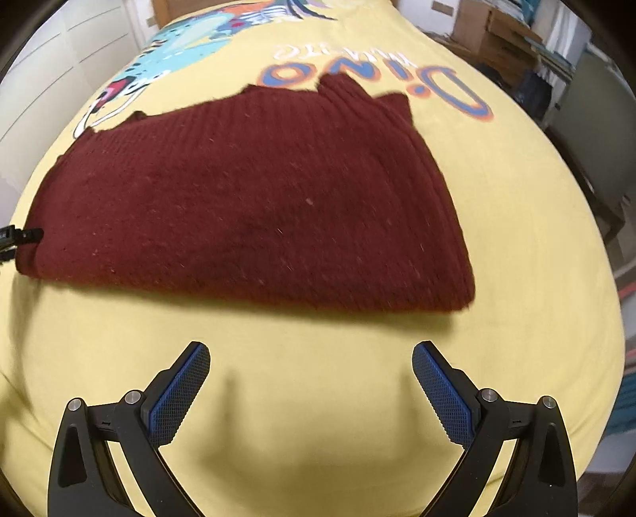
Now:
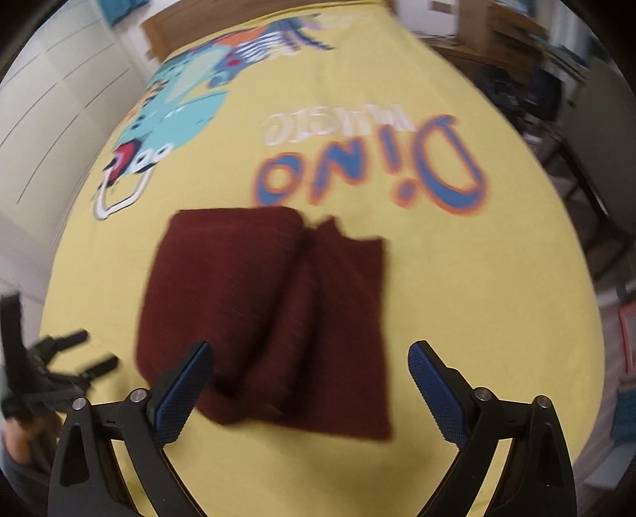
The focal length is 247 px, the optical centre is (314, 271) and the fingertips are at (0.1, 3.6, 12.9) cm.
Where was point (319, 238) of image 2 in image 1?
[336, 85]
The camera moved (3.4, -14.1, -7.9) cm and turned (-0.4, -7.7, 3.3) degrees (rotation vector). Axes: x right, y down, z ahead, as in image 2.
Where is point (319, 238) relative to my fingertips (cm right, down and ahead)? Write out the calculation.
Match in image 1: (336, 85)
Lens distortion: too large to triangulate
Depth ≈ 25.5 cm
Right of the camera = (x − centre x) × depth / focal length = (319 − 314) × 25.5 / 247 = 0.5 cm
Down from the camera = (y − centre y) × depth / focal length = (238 − 271) × 25.5 / 247 = -3.4 cm
Offset = (right, down, depth) − fingertips = (0.5, -3.4, 25.5) − (0.1, 3.6, 12.9) = (0.4, -7.0, 12.6) cm
Between the fingers? no
